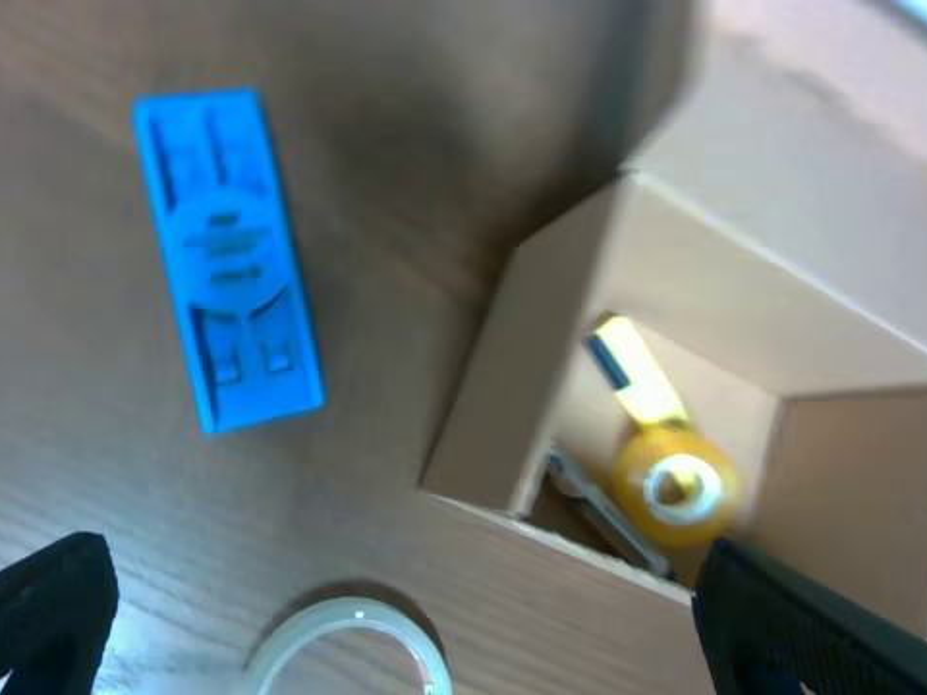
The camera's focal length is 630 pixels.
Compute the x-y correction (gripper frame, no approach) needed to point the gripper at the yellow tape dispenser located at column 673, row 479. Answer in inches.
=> 5.2 inches right, 4.6 inches down
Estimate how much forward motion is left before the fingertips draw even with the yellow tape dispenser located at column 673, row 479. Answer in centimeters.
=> 17.3 centimeters
